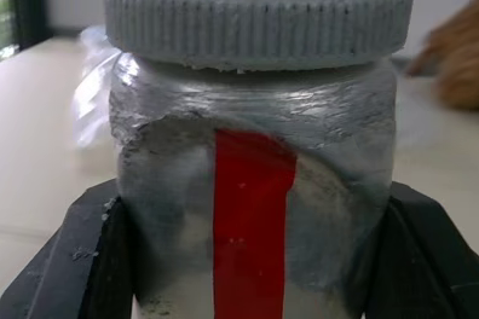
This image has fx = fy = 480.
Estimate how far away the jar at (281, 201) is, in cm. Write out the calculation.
True size ≈ 4.1 cm
Edges: (123, 201), (386, 201)
Size in the image = 386 − 123 = 263 px
Depth = focal length × true size ÷ size in the image = 480 × 4.1 ÷ 263 = 7.5 cm
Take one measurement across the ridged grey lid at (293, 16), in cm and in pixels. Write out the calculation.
True size ≈ 4.3 cm
Edges: (105, 16), (410, 16)
Size in the image = 410 − 105 = 305 px
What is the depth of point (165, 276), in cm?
7.8
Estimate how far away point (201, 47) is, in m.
0.061
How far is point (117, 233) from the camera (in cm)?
7.6
